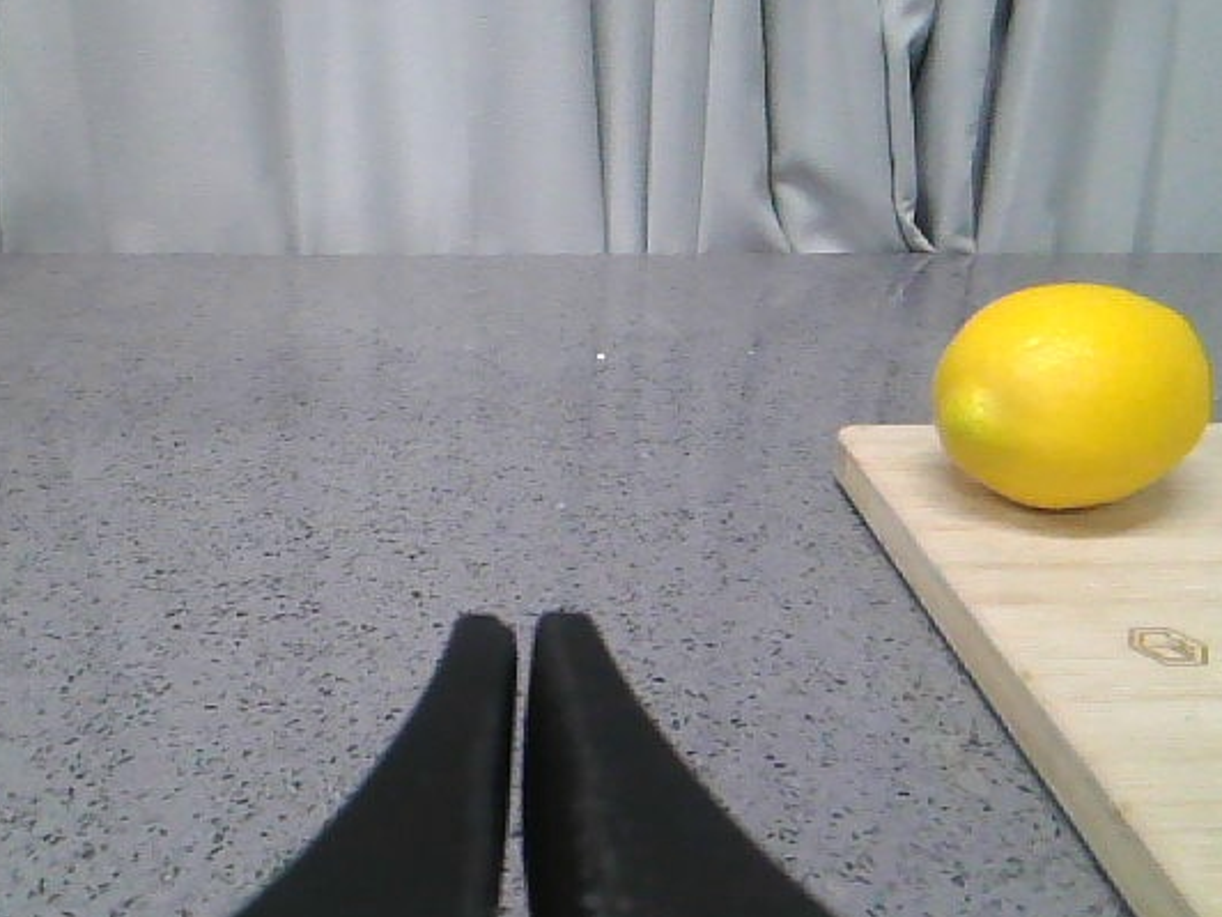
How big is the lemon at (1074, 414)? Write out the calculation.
Actual span ≈ 6.5 cm
Edges: (1074, 283), (1074, 509)
Apparent span = 509 − 283 = 226 px
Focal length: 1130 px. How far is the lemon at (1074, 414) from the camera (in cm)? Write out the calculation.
Distance from the camera = focal length × actual span ÷ apparent span = 1130 × 6.5 ÷ 226 = 32.5 cm
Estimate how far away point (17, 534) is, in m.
0.360
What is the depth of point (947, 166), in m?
0.691
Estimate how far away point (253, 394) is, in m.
0.477
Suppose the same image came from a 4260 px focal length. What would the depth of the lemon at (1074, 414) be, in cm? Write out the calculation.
Distance from the camera = focal length × actual span ÷ apparent span = 4260 × 6.5 ÷ 226 = 122.5 cm
